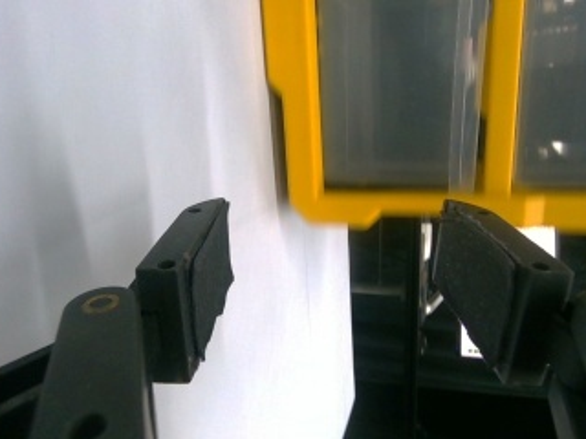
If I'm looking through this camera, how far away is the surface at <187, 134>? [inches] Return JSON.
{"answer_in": 5.7}
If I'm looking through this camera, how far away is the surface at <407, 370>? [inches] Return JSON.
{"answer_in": 53.9}
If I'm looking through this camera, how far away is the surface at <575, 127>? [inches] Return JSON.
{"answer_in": 7.0}
